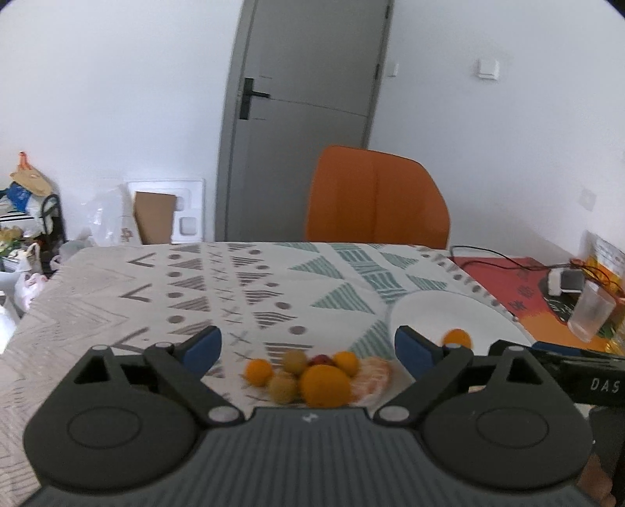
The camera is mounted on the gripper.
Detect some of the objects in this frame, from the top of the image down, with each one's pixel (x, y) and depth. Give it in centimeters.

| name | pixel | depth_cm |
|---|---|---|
| gray door | [316, 61] | 134.3 |
| white wall switch | [393, 67] | 136.0 |
| white wall switch | [489, 69] | 77.7 |
| orange chair | [357, 195] | 75.9 |
| brown cardboard piece | [154, 213] | 141.5 |
| white plastic bag | [111, 220] | 120.5 |
| white round plate | [431, 314] | 33.8 |
| orange fruit | [459, 336] | 28.4 |
| dark red fruit | [319, 359] | 25.6 |
| orange fruit | [347, 362] | 26.0 |
| brown round fruit | [295, 362] | 24.6 |
| orange fruit | [258, 372] | 23.1 |
| orange fruit | [321, 386] | 21.4 |
| brown round fruit | [283, 388] | 21.7 |

